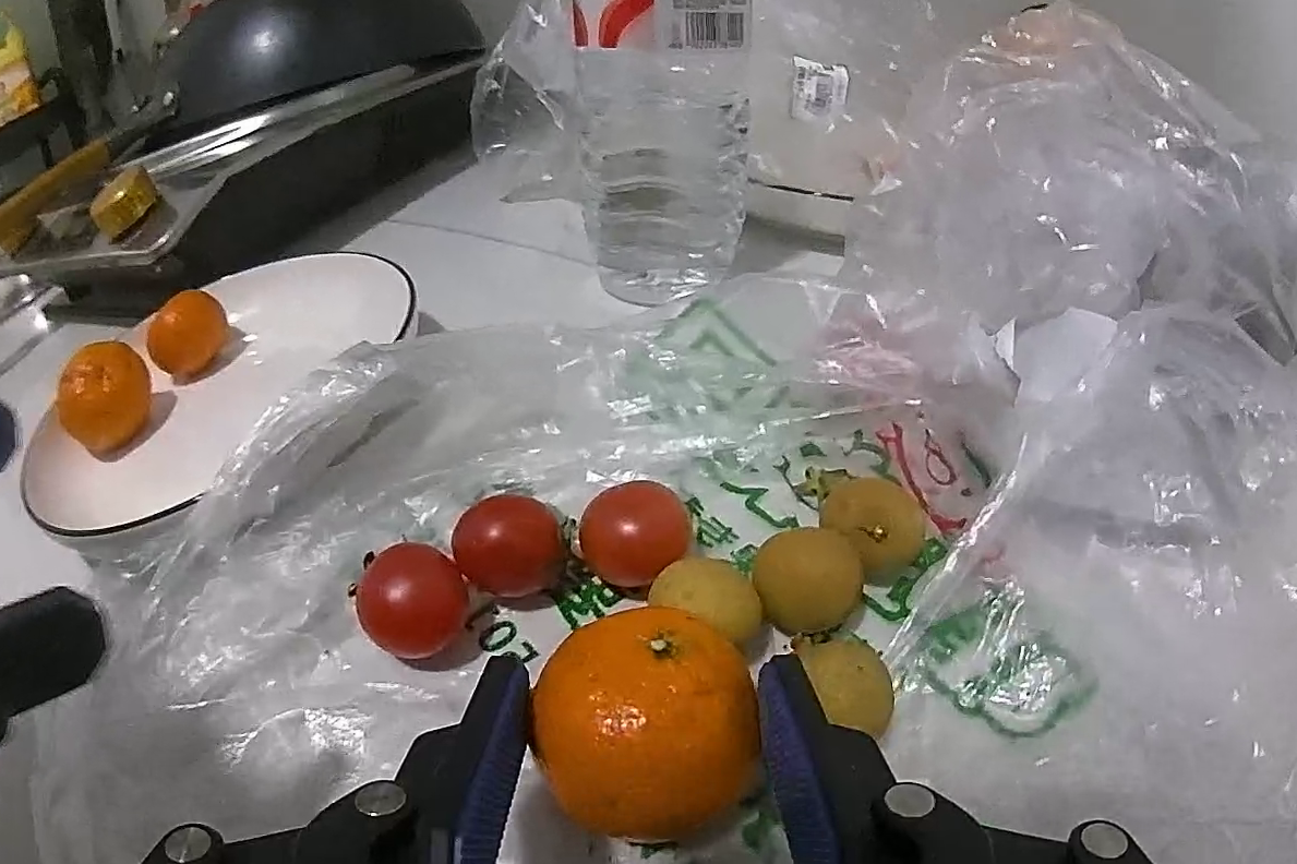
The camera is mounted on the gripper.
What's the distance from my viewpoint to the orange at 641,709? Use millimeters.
105
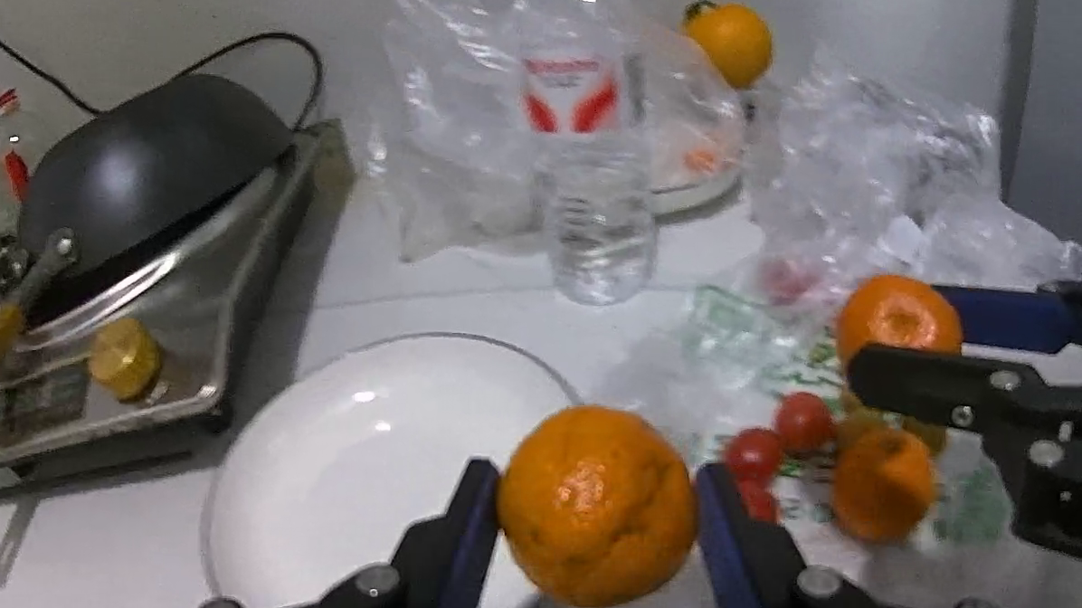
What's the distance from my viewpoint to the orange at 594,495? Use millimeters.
99
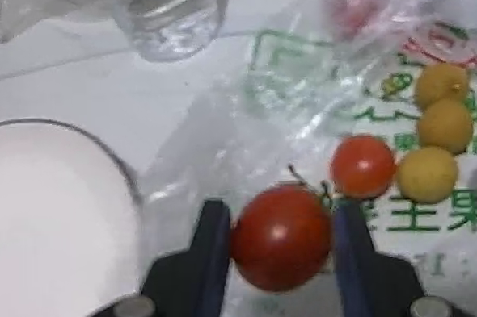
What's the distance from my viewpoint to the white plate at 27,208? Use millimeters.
221
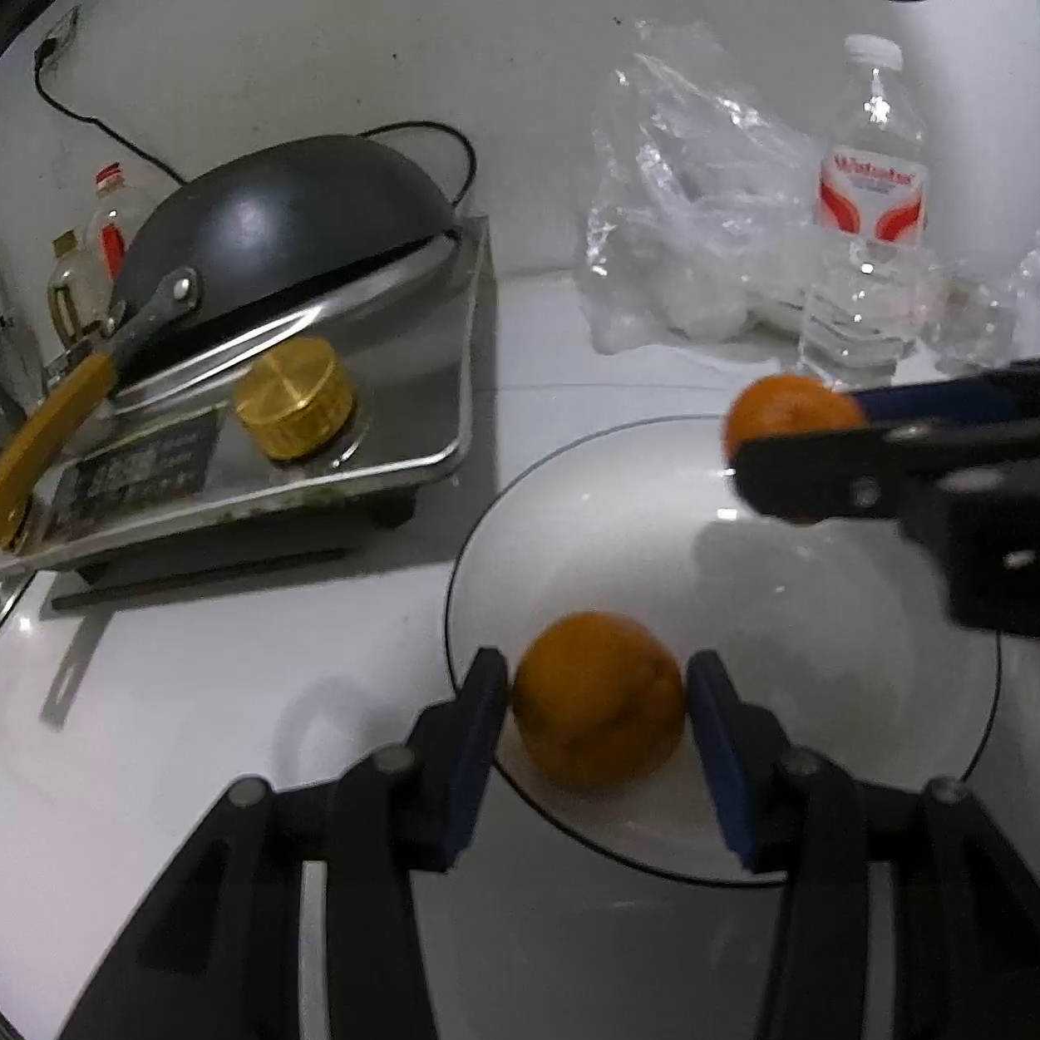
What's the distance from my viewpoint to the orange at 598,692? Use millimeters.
103
